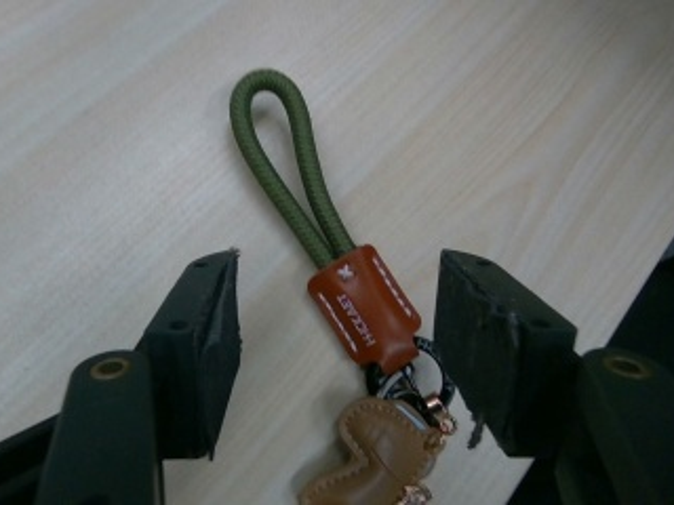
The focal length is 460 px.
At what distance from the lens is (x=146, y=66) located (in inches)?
5.88

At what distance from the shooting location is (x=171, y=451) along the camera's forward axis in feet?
0.232

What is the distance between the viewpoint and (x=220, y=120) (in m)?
0.153

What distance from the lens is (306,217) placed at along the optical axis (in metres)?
0.145

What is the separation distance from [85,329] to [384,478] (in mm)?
99

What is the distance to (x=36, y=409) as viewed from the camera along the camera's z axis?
0.402ft

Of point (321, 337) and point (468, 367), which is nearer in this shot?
point (468, 367)

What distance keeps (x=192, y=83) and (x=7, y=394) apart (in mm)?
112

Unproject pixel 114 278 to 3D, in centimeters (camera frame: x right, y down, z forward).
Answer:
(-6.8, 0.8, 13.5)

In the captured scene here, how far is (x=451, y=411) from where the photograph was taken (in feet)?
0.509

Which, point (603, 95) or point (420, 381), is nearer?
point (420, 381)

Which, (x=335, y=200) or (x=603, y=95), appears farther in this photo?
(x=603, y=95)

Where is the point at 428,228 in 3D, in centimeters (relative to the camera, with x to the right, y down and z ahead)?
(3.2, -0.9, 16.6)

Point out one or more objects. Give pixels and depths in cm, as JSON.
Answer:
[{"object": "tan leather charm", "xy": [371, 463], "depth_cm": 13.5}]

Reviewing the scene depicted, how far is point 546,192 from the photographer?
0.183m

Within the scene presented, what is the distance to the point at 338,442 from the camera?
0.472 ft

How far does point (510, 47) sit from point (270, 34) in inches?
3.89

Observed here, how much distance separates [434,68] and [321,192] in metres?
0.076
